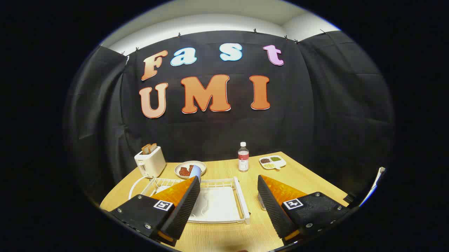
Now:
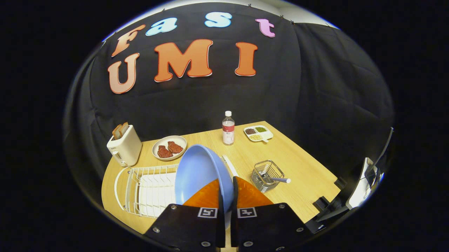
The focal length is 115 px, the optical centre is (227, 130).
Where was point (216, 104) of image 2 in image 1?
[234, 138]
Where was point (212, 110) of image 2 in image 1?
[231, 143]
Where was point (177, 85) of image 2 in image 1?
[201, 117]
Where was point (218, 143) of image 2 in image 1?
[234, 170]
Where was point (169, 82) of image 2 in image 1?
[195, 114]
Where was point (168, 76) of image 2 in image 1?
[193, 109]
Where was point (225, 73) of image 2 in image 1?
[241, 107]
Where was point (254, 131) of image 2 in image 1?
[269, 161]
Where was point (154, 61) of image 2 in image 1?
[181, 93]
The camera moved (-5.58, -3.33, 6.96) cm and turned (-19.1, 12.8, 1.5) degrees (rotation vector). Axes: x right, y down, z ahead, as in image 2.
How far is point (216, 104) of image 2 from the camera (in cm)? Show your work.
Same point in image 1: (234, 138)
Lens distortion: too large to triangulate
Estimated depth ≈ 69.8 cm
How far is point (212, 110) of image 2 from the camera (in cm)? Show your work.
Same point in image 1: (231, 143)
Lens distortion: small
Without the rotation = (231, 143) rotated by (19.1, -12.8, -1.5) degrees = (204, 104)
Disparity in x = 204 − 212 = -8 px, too small to triangulate
Estimated depth ≈ 70.8 cm
